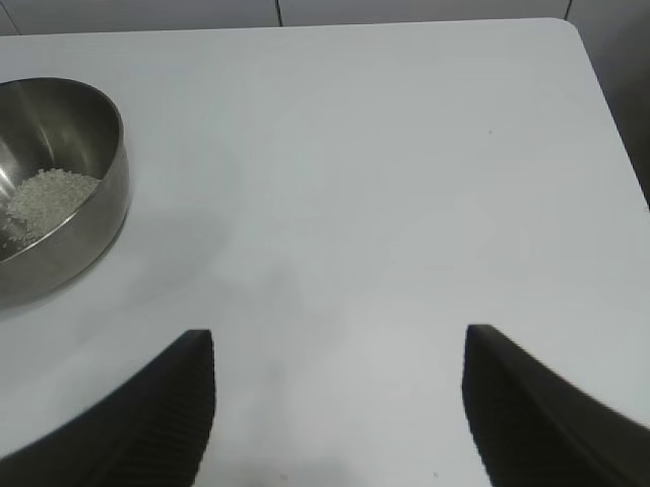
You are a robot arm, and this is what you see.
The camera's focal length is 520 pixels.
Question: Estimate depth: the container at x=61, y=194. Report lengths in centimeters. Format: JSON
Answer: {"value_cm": 45.2}

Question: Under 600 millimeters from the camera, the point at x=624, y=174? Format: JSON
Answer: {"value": true}

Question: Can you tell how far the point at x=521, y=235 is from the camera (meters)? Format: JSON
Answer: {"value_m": 0.415}

